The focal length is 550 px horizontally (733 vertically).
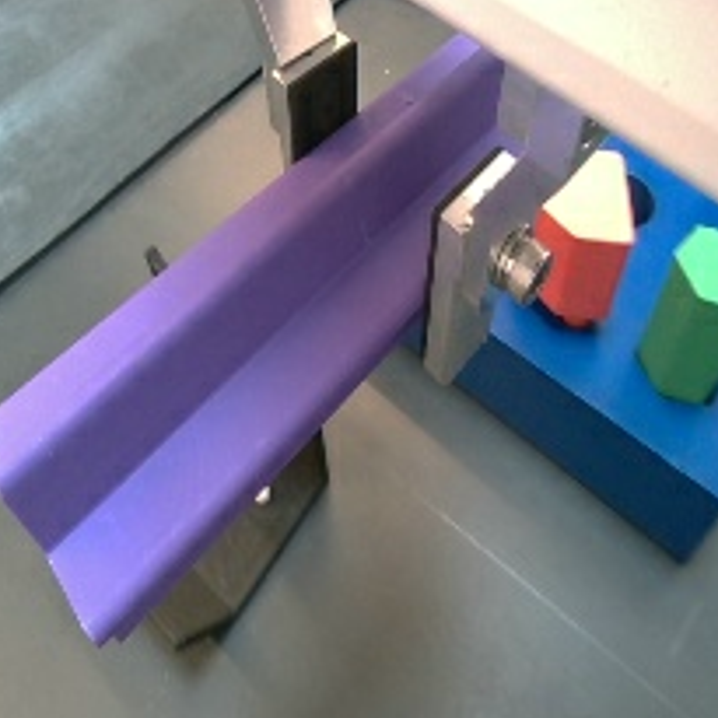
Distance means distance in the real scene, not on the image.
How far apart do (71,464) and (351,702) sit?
19.8cm

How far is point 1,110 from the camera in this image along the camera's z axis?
1.339ft

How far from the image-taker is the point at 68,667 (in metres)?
0.271

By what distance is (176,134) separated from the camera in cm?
47.4

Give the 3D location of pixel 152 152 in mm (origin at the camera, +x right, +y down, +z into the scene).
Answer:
(-174, -130, 462)

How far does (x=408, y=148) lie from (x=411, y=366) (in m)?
0.217

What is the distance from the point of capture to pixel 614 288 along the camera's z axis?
269mm

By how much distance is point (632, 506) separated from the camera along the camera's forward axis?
0.933ft

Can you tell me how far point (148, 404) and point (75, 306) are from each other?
1.085 feet

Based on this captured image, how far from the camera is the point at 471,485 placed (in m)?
0.308

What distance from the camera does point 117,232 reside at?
42.8 centimetres

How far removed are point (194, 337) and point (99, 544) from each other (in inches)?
1.35

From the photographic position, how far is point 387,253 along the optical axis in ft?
0.450

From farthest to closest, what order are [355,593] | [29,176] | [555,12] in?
[29,176] > [355,593] > [555,12]

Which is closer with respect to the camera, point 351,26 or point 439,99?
point 439,99

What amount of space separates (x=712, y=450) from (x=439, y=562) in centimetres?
13.7

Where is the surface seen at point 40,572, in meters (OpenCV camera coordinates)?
(-0.176, 0.089, 0.297)

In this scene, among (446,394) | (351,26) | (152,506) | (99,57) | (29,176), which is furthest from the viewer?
(351,26)

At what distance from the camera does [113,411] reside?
10.2 centimetres

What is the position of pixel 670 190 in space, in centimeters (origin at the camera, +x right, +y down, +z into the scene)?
(19.5, -7.9, 34.2)

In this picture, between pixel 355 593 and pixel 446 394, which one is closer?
pixel 355 593

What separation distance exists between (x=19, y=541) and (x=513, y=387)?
0.942 feet

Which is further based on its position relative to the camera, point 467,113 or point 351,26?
point 351,26
